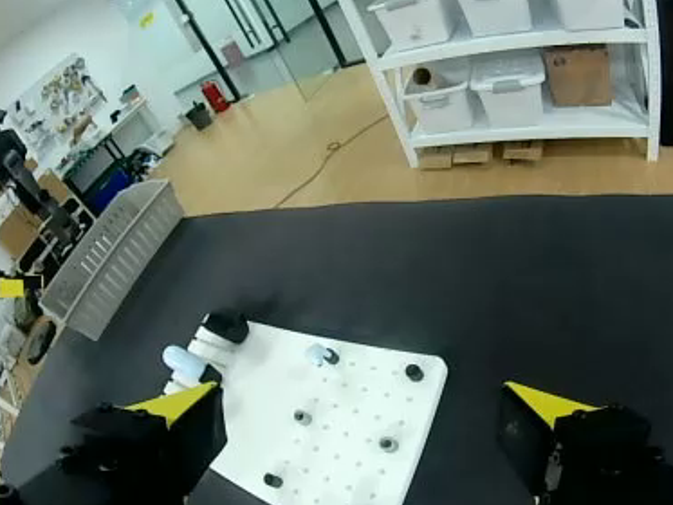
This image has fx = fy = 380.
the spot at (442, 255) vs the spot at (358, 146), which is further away spot at (358, 146)
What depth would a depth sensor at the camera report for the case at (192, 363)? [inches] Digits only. 13.3
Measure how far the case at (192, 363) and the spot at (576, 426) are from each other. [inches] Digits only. 13.5
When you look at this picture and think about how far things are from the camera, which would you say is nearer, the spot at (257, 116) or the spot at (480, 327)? spot at (480, 327)
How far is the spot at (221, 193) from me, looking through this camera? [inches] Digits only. 103.2
